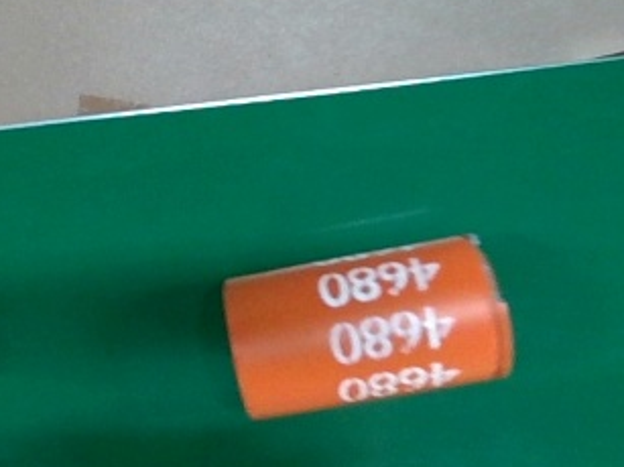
In camera coordinates, the surface at (547,37) has a depth of 13 inches.
The surface at (163,439) lies at a distance from the surface at (399,173) of about 5 inches.
The depth of the surface at (163,439) is 10 inches.
The distance separating the surface at (179,175) and the surface at (596,358) is roughly 6 inches.
As far as I can tell, the surface at (602,384) is 11 inches from the camera.
Measured from the camera, the surface at (179,175) is 10 inches away.
